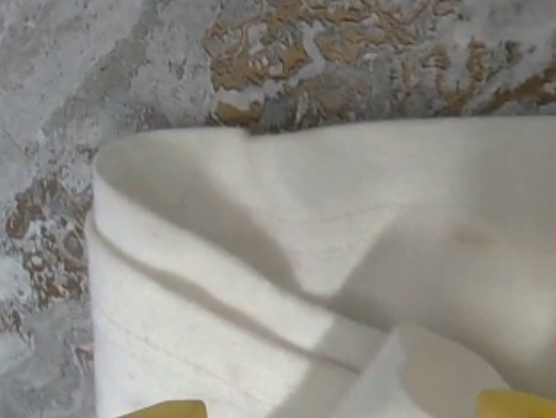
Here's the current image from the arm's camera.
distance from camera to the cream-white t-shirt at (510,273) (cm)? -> 10.6 cm
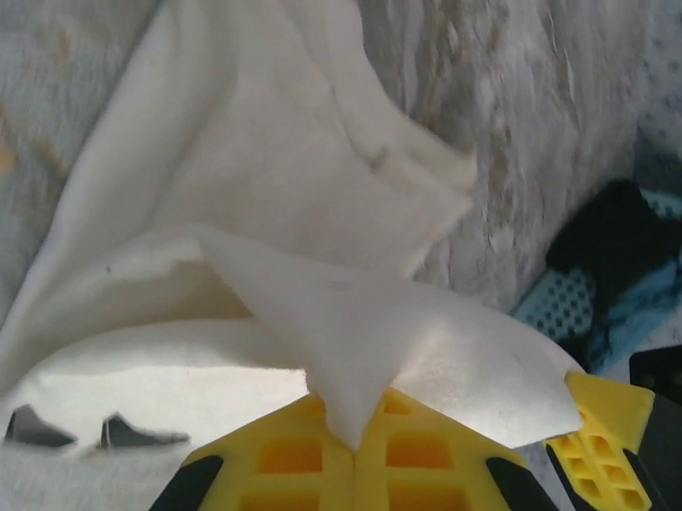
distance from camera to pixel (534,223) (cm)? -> 45.3 cm
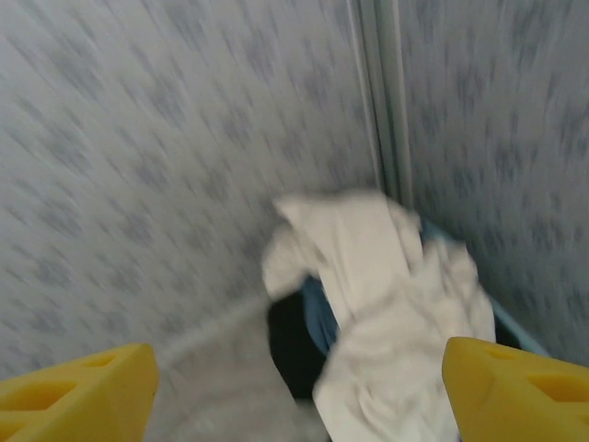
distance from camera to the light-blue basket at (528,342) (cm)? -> 38.1 cm
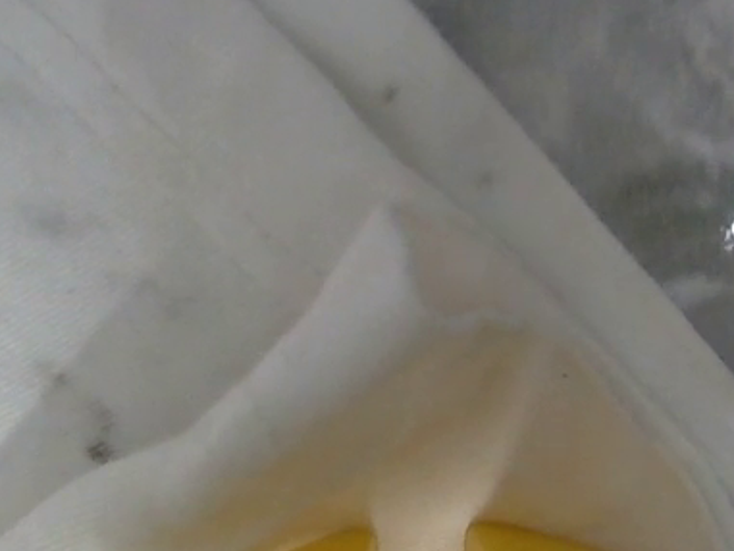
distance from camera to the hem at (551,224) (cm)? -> 7.2 cm
